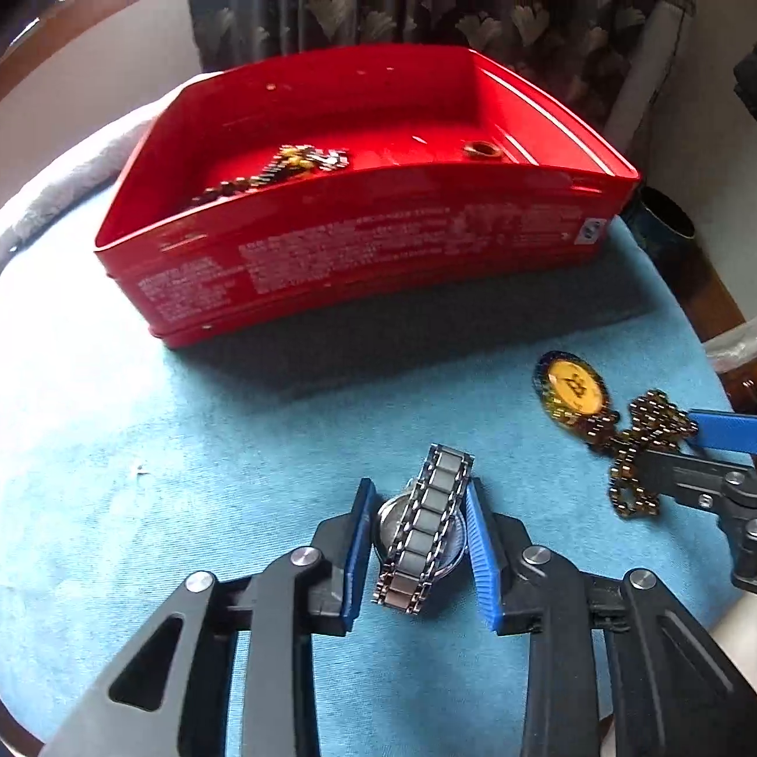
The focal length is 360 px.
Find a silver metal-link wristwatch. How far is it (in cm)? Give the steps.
Location: (437, 495)
Opposite edges: (400, 520), (445, 537)
Size in the image = sqrt((445 - 400)**2 + (537 - 520)**2) = 48 px
True size ~ 1.5 cm
Depth = focal length * true size / size in the image = 360 * 1.5 / 48 = 11.2 cm
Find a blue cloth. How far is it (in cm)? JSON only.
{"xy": [116, 463], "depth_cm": 11.5}
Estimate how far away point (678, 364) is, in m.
0.165
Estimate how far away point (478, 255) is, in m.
0.154
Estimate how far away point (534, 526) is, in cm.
12.5
